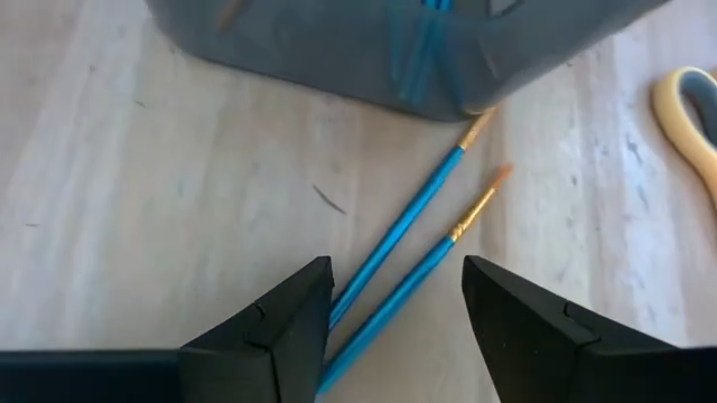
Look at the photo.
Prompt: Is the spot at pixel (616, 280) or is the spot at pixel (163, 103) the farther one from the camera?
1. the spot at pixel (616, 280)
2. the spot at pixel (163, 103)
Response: 1

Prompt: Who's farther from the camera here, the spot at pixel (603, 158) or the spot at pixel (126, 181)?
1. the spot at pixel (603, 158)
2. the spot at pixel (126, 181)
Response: 1

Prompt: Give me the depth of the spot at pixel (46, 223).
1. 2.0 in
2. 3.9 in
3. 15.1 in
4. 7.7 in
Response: 2

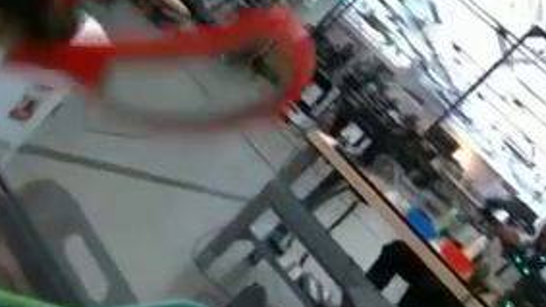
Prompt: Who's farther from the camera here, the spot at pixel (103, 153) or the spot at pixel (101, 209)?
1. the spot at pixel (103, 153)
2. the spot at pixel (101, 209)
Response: 1

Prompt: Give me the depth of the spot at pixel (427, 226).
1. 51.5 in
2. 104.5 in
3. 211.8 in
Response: 2

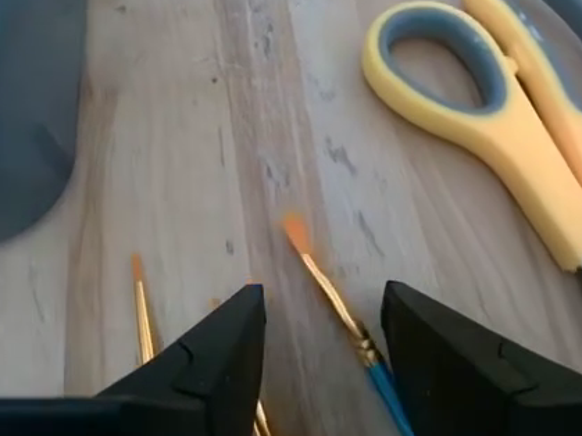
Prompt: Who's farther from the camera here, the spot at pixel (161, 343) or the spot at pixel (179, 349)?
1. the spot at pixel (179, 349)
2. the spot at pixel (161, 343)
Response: 2

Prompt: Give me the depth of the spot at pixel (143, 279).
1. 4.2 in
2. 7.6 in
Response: 1

